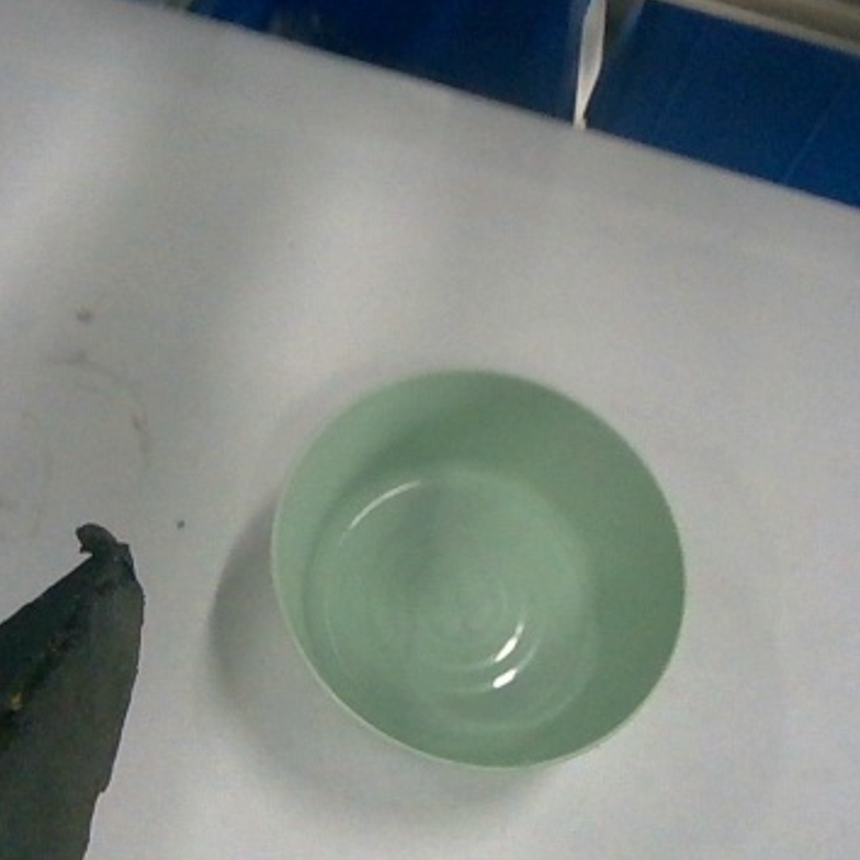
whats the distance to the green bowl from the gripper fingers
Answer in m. Close to 0.22 m.
